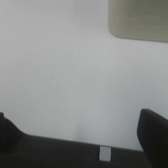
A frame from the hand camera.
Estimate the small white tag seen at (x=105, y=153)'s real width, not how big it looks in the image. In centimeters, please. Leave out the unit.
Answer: 1.9
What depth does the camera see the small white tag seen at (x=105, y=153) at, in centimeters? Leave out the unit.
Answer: 29.8
